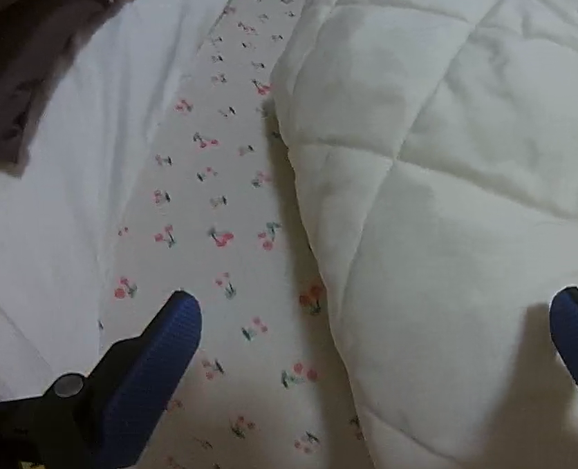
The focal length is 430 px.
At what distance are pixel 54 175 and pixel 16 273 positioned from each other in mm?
65

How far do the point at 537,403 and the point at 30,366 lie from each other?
0.256 meters

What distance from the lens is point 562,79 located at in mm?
134

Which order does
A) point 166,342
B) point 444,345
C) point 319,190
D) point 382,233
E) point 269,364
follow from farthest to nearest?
point 269,364
point 319,190
point 382,233
point 444,345
point 166,342

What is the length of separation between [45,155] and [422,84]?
223mm

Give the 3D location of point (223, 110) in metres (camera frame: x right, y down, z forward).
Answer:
(-0.053, -0.095, 0.321)

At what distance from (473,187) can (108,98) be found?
0.811 ft

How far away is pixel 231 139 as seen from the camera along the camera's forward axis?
30.5 centimetres

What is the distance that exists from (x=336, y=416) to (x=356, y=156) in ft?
0.425

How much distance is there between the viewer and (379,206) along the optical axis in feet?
0.505

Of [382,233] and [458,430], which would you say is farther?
[382,233]

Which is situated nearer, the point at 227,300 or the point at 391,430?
the point at 391,430

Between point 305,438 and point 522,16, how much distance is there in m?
0.236

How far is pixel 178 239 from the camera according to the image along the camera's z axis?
0.261 m

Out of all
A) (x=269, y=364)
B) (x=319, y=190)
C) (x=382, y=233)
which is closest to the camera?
(x=382, y=233)

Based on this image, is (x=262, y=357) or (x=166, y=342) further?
(x=262, y=357)

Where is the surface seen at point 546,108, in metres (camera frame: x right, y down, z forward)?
(0.094, -0.046, 0.131)

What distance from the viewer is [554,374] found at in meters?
0.099

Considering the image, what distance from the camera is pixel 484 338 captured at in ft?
0.377

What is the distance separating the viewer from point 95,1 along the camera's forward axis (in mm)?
254

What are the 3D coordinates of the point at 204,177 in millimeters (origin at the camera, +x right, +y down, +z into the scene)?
(-59, -37, 287)

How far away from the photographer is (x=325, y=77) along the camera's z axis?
19.8cm

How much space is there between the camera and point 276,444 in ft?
0.670
